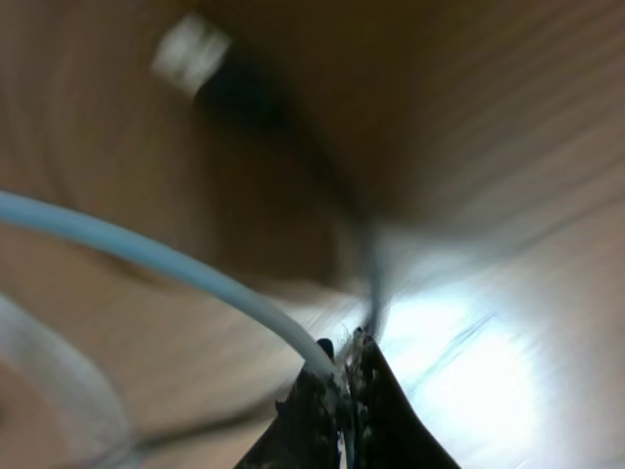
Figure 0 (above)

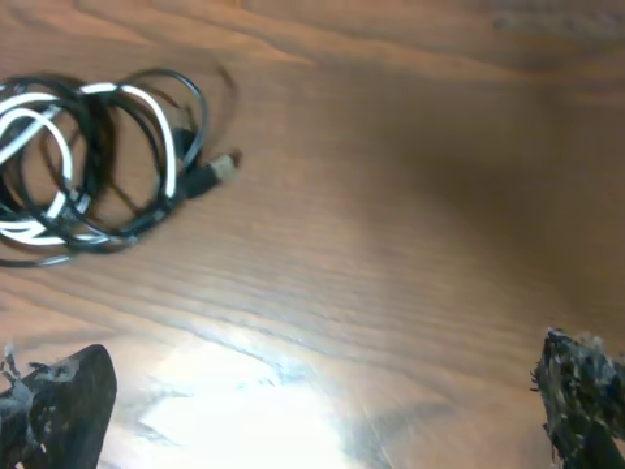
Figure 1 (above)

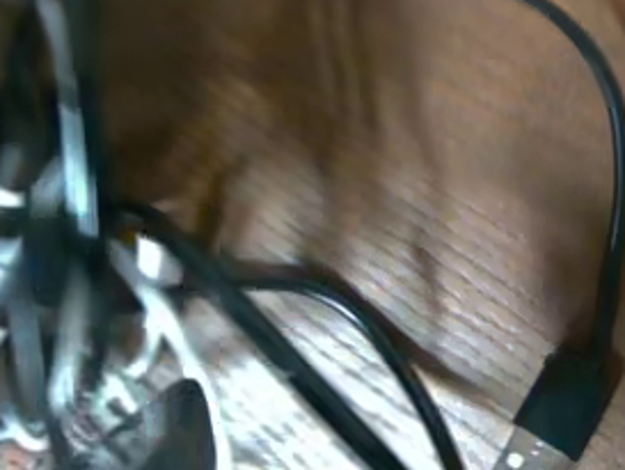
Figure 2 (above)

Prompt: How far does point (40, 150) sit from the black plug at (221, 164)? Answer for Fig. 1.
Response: 120 mm

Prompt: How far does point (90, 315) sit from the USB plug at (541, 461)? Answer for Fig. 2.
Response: 101 mm

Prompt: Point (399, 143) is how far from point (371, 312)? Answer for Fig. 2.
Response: 38 mm

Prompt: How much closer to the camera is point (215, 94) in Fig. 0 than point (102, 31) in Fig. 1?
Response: 157 mm

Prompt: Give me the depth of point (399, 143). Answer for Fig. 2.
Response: 163 mm

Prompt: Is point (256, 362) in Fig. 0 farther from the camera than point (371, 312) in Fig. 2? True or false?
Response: false

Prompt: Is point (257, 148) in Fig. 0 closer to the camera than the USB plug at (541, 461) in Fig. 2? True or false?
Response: true

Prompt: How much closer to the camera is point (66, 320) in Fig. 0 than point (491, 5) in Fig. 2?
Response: 24 mm

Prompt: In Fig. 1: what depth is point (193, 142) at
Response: 251 mm

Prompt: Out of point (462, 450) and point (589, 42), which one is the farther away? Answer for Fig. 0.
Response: point (462, 450)

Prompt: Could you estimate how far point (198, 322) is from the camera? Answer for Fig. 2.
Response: 180 mm

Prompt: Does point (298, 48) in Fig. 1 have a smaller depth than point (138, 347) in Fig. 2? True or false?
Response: false

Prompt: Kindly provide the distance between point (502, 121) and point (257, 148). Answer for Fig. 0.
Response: 63 mm

